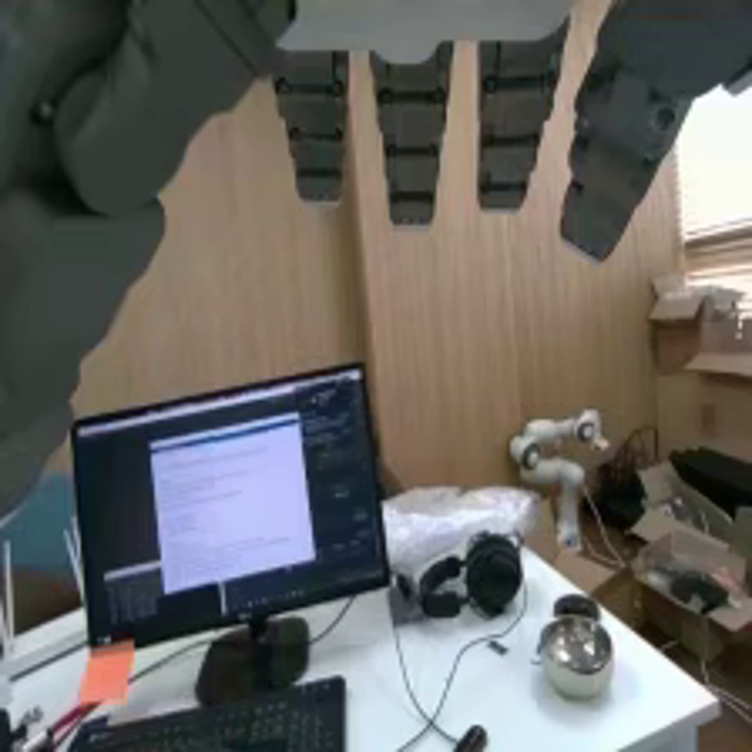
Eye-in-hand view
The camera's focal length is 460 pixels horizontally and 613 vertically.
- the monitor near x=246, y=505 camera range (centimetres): 85.3
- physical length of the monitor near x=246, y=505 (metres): 0.535
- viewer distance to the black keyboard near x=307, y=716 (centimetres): 71.5
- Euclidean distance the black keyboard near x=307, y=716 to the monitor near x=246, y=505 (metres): 0.292
